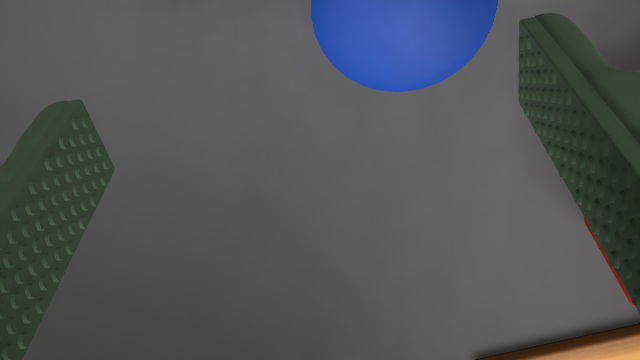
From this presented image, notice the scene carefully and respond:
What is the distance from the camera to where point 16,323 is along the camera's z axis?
0.106 metres

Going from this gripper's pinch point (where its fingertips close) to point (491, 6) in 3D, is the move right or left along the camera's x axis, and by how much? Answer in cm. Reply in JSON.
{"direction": "right", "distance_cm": 5.0}

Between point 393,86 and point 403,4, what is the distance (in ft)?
0.082

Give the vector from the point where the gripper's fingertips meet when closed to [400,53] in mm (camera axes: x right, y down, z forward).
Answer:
(27, -15, 15)

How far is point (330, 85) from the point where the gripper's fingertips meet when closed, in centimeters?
7.8

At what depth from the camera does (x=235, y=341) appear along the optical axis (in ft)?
1.012

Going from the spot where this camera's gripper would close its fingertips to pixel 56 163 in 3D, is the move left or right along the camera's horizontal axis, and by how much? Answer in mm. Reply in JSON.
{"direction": "left", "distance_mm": 53}

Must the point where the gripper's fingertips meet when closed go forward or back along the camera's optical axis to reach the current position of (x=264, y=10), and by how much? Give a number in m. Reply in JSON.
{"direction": "forward", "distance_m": 0.059}

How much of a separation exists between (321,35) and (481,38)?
44 mm

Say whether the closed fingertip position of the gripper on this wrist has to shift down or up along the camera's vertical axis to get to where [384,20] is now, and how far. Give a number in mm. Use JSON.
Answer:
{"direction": "up", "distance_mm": 22}

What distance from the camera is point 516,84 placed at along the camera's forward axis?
22.1 centimetres

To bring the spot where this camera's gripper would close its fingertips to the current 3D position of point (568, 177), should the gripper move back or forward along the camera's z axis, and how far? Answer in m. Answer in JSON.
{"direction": "back", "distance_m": 0.032}

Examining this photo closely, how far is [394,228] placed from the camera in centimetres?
26.3

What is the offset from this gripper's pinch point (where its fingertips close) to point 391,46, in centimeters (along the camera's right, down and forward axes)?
(2.4, -1.7, 1.4)

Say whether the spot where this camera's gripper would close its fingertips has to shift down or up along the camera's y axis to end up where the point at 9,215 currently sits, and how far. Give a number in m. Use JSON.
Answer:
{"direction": "down", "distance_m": 0.026}

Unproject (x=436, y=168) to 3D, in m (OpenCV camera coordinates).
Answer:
(0.048, -0.005, 0.244)

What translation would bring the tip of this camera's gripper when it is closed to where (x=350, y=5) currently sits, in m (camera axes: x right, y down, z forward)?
(0.013, -0.026, 0.007)

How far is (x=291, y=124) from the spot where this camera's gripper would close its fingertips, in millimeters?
86

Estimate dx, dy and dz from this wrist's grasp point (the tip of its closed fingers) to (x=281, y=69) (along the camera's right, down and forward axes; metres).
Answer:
(-0.009, -0.021, 0.072)

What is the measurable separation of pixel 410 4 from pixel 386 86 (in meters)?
0.025
